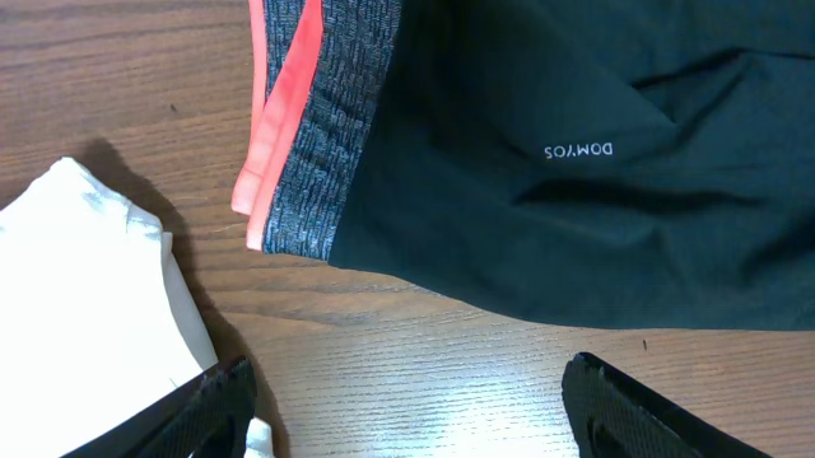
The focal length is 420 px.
To bring the dark fabric seen at [583, 186] to the white garment seen at [106, 344], is the motion to the right or to the left in the image? left
The dark fabric seen at [583, 186] won't move. To reach it, does the white garment seen at [106, 344] go up or down in the image? up
Does a forward move of 9.1 cm leave the gripper's fingertips short of the dark fabric seen at [583, 186]? Return a boolean. True
